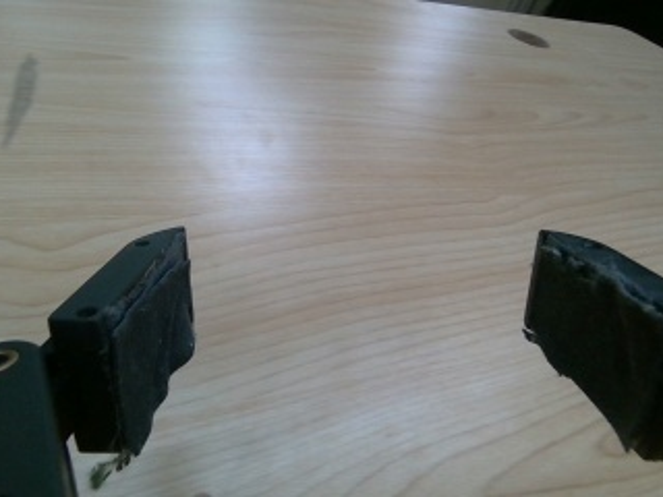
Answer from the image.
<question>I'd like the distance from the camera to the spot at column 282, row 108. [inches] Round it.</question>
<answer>It's roughly 11 in from the lens.</answer>
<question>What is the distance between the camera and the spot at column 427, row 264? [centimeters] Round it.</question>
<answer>About 20 cm.</answer>
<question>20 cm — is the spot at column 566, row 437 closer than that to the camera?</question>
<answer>Yep.</answer>
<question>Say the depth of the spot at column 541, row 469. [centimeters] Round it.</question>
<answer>Maybe 15 cm.</answer>
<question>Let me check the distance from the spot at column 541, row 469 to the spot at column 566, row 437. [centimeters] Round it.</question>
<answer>Just about 2 cm.</answer>
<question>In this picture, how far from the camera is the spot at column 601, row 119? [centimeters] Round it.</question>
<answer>It's roughly 38 cm from the lens.</answer>
